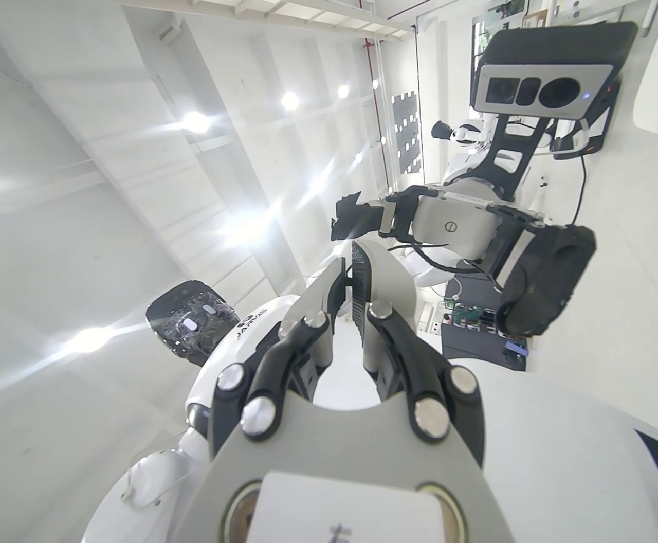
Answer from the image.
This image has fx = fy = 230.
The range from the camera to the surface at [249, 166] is 3.3 m.
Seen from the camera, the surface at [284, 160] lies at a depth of 3.9 m.
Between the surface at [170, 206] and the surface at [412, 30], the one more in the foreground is the surface at [170, 206].
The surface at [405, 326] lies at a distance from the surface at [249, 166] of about 3.7 m.
